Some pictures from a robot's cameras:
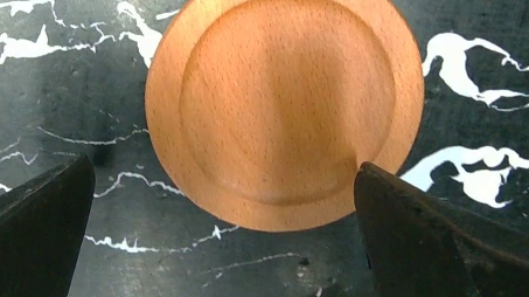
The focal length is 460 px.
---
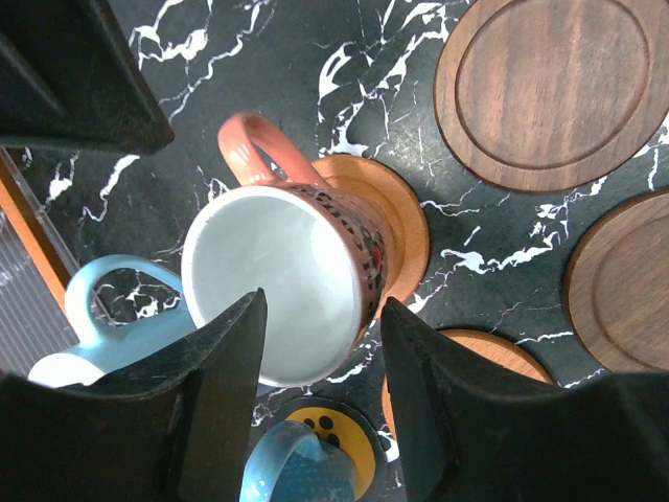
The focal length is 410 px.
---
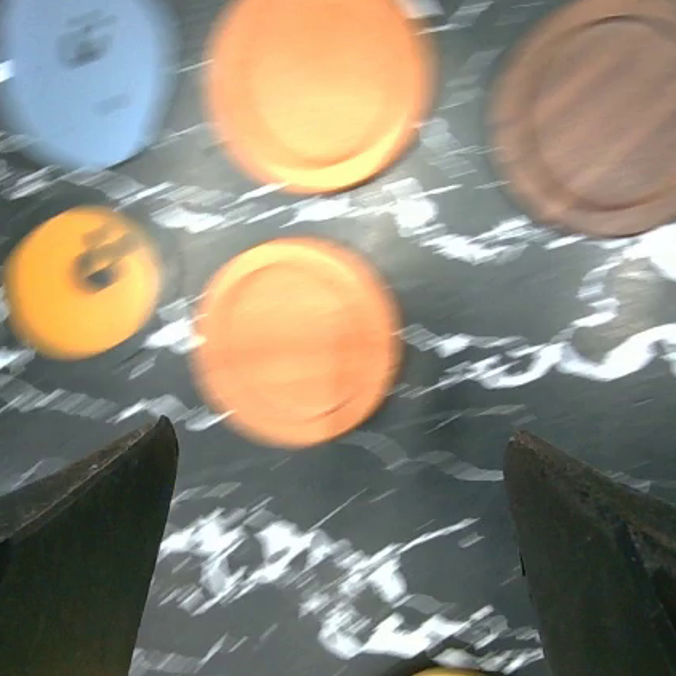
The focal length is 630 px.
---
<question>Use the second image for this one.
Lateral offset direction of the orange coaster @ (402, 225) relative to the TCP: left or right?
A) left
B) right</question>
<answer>B)</answer>
